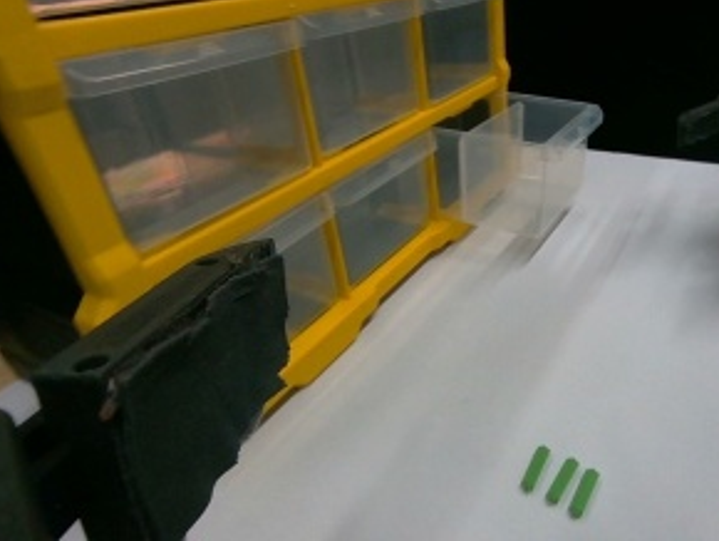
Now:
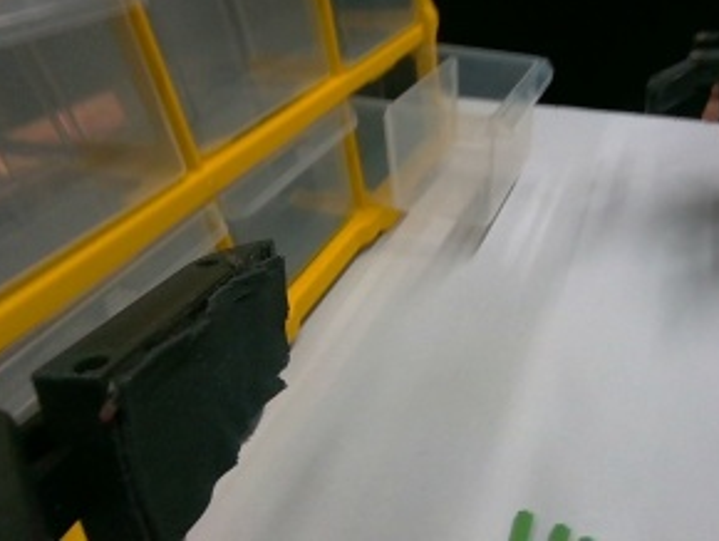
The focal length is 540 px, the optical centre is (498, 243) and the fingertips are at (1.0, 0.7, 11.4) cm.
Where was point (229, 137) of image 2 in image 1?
[343, 146]
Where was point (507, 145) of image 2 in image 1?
[557, 168]
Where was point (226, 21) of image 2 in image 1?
[345, 68]
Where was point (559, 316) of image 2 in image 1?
[592, 312]
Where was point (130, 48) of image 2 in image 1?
[287, 75]
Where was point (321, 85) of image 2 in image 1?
[412, 115]
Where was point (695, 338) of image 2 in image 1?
[707, 337]
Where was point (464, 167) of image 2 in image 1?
[527, 195]
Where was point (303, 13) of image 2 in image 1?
[403, 62]
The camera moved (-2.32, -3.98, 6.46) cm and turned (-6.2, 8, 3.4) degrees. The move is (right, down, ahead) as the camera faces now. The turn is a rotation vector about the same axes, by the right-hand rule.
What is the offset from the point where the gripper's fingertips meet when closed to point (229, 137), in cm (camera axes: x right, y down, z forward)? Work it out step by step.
Match in image 1: (343, 146)
Lens distortion: small
With the camera's turn undone = (343, 146) rotated by (6.2, -8, -3.4) degrees = (244, 90)
Parallax in y = 90 - 137 = -47 px
Pixels from centre = 90 - 243 = -153 px
Depth = (focal length × move down - pixels from centre × move ahead) / parallax = (540 × (-3.98) - (-153) × 6.46) / (-47) = (-2149.2 - (-988.38)) / (-47) = -1160.82 / (-47) = 24.7 cm
Right of the camera = (x - centre x) × depth / focal length = (229 - 498) × 24.7 / 540 = -12.3 cm
Down from the camera = (y - centre y) × depth / focal length = (137 - 243) × 24.7 / 540 = -4.8 cm
Offset = (right, down, depth) - fingertips = (-12.3, -4.8, 24.7) - (1.0, 0.7, 11.4) = (-13.3, -5.5, 13.3) cm
Between the fingers? no
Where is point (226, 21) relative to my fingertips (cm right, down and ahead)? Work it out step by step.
Match in image 1: (345, 68)
Lens distortion: small, but the parallax is too slight for a reliable depth
Depth by eye ≈ 24.0 cm
Right of the camera ≈ -12.2 cm
Down from the camera ≈ -10.0 cm
Offset = (right, down, depth) - fingertips = (-12.2, -10.0, 24.0) - (1.0, 0.7, 11.4) = (-13.2, -10.7, 12.6) cm
Between the fingers? no
